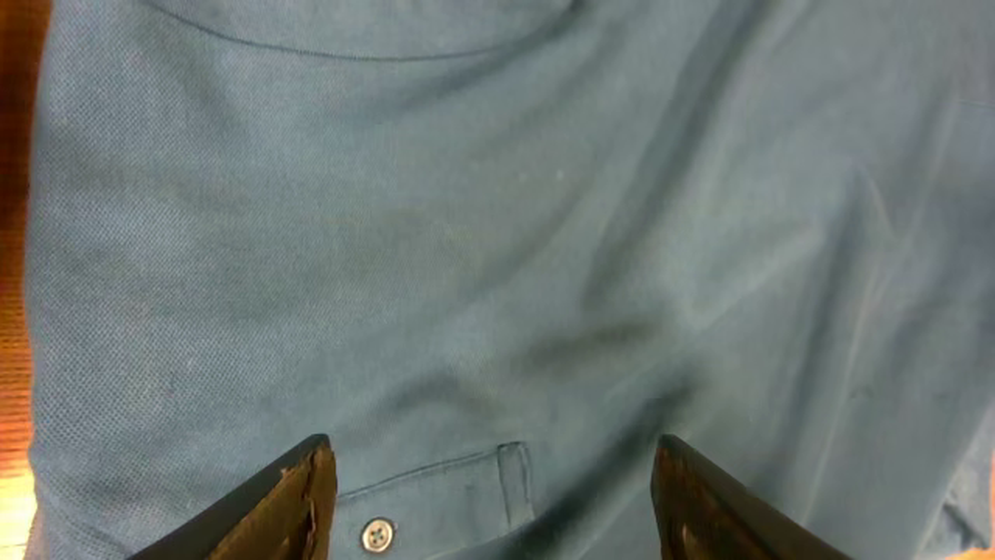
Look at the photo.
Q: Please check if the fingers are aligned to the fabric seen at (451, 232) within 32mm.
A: Yes.
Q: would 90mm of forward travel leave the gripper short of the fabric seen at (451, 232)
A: Yes.
